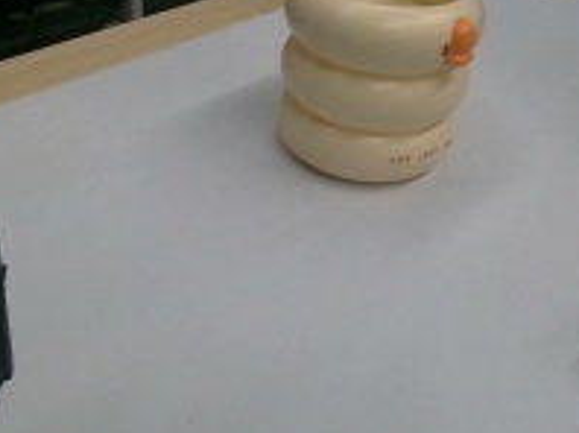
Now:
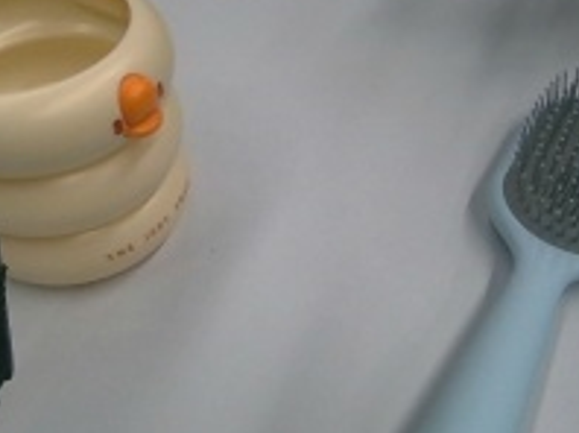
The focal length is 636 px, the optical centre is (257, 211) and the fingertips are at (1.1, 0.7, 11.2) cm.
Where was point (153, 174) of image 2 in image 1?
[446, 105]
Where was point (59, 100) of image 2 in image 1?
[408, 20]
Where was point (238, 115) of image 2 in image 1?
[489, 121]
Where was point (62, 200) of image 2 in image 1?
[376, 100]
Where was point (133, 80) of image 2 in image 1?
[464, 22]
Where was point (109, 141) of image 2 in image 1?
[432, 61]
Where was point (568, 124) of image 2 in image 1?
out of view
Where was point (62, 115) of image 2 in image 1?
[412, 29]
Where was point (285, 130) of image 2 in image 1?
[527, 138]
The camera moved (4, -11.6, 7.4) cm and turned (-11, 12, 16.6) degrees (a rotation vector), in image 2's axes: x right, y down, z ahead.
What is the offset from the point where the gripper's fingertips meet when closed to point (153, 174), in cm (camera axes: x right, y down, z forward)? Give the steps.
Same point in image 1: (446, 105)
Lens distortion: small
Corrected for the turn = (446, 105) rotated by (11, -12, -16.6) degrees = (259, -52)
Shift in y = -52 - 174 = -226 px
Pixels from centre = -52 - 211 = -263 px
Depth = (focal length * move down - pixels from centre * move ahead) / shift = (636 * (-11.6) - (-263) * 7.4) / (-226) = (-7377.6 - (-1946.2)) / (-226) = -5431.4 / (-226) = 24.0 cm
Right of the camera = (x - centre x) * depth / focal length = (153 - 257) * 24.0 / 636 = -3.9 cm
Down from the camera = (y - centre y) * depth / focal length = (174 - 211) * 24.0 / 636 = -1.4 cm
Offset = (right, down, depth) - fingertips = (-3.9, -1.4, 24.0) - (1.1, 0.7, 11.2) = (-5.0, -2.1, 12.8) cm
If I closed now, would that point be between the fingertips? no
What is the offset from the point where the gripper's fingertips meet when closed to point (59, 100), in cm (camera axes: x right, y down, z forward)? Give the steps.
Same point in image 1: (408, 20)
Lens distortion: small
Corrected for the turn = (408, 20) rotated by (11, -12, -16.6) degrees = (198, -136)
Shift in y = -136 - 100 = -236 px
Pixels from centre = -136 - 211 = -347 px
Depth = (focal length * move down - pixels from centre * move ahead) / shift = (636 * (-11.6) - (-347) * 7.4) / (-236) = (-7377.6 - (-2567.8)) / (-236) = -4809.8 / (-236) = 20.4 cm
Right of the camera = (x - centre x) * depth / focal length = (59 - 257) * 20.4 / 636 = -6.4 cm
Down from the camera = (y - centre y) * depth / focal length = (100 - 211) * 20.4 / 636 = -3.6 cm
Offset = (right, down, depth) - fingertips = (-6.4, -3.6, 20.4) - (1.1, 0.7, 11.2) = (-7.5, -4.3, 9.2) cm
If I closed now, would that point be between the fingertips? no
